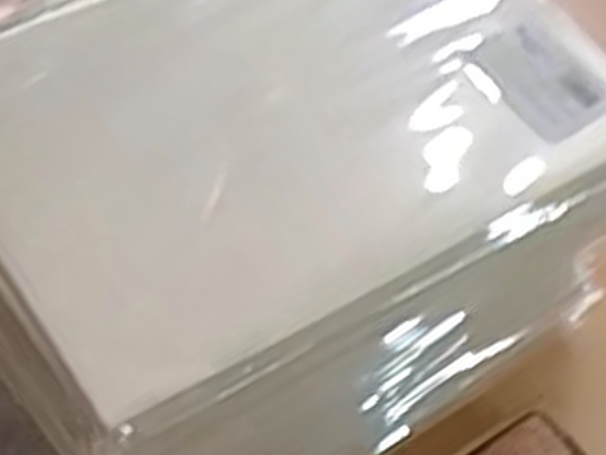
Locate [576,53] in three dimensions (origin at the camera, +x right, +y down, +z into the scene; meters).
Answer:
(0.113, -0.071, 0.525)

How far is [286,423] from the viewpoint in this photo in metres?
0.50

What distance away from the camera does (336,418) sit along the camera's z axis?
20.66 inches

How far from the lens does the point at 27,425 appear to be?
58.53 inches

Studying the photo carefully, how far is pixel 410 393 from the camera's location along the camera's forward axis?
0.58m

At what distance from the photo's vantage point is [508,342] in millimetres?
610

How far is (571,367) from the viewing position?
0.68m

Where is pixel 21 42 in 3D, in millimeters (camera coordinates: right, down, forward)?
(-121, -79, 544)

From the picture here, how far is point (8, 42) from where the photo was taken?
54.1cm

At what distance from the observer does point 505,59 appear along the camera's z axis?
0.53 meters

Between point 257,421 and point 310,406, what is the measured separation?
0.03 m

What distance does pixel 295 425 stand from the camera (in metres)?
0.51

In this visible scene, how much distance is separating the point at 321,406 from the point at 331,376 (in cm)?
1.9

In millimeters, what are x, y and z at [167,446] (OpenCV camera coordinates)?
(-49, 78, 442)
